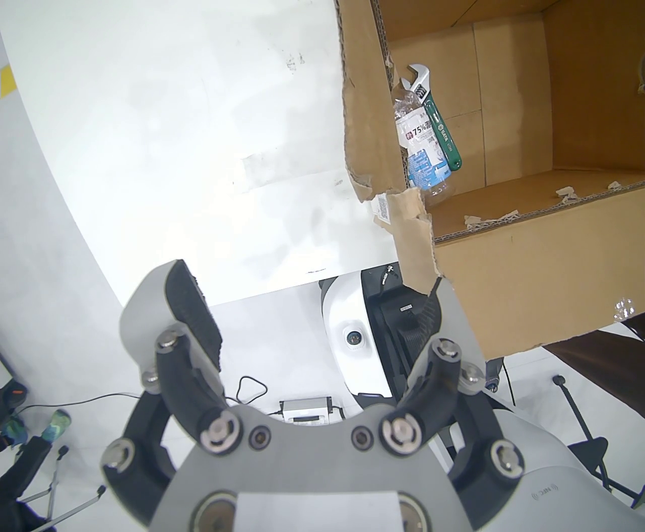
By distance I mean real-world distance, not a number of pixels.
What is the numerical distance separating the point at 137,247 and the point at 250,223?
19.8 cm

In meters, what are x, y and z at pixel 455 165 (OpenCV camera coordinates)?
(0.207, -0.150, 0.343)

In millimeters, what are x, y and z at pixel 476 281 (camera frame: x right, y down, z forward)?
(156, 12, 226)

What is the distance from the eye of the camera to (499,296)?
22.3 centimetres

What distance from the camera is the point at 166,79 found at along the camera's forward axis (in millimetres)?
311

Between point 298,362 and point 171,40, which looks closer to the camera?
point 171,40

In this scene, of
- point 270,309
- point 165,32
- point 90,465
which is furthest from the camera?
point 90,465

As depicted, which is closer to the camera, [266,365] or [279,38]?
[279,38]

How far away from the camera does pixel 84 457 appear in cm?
145.2

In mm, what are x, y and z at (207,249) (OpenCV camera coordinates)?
(-178, -31, 398)

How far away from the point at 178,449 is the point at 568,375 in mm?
2452

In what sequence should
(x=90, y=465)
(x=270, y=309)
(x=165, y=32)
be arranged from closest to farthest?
(x=165, y=32) → (x=270, y=309) → (x=90, y=465)

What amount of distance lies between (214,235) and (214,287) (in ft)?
0.309

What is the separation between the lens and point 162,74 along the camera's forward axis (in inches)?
12.13

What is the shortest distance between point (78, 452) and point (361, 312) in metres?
2.165

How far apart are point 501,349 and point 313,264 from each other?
274 mm

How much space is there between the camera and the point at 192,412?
6.6cm

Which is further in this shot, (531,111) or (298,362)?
(298,362)

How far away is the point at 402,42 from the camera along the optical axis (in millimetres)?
297

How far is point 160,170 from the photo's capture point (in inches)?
13.87

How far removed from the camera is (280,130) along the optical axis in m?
0.338

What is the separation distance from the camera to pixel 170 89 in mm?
315

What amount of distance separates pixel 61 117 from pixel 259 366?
1183 mm
